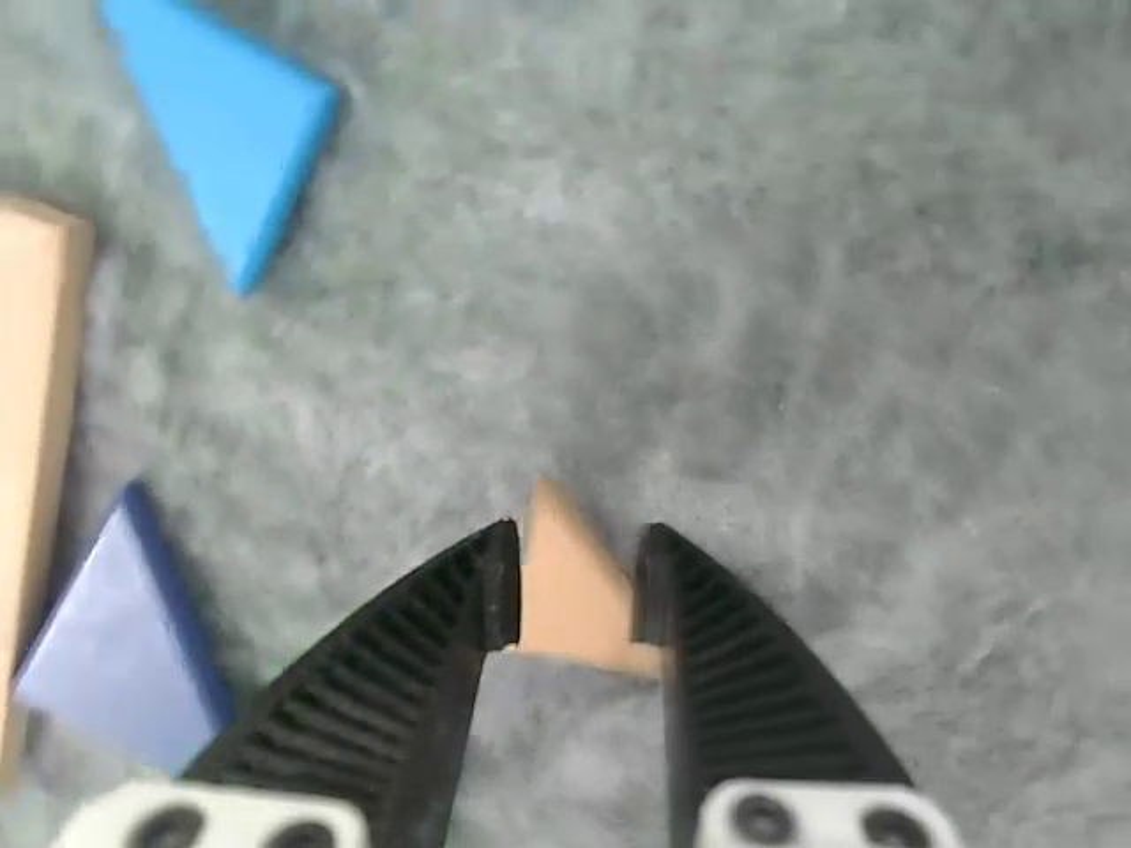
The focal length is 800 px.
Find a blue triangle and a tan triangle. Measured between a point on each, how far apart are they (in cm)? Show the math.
Blue triangle: at (241, 115), depth: about 11.2 cm
Tan triangle: at (575, 587), depth: about 14.5 cm
Difference across the image: about 8.7 cm
Depth difference = 14.5 - 11.2 = 3.3 cm
Total distance = sqrt(difference across the image^2 + depth difference^2) = sqrt(8.7^2 + 3.3^2) = 9.3 cm
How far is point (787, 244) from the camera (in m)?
0.13
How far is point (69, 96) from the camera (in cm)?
12.0
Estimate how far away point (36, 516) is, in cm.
13.8
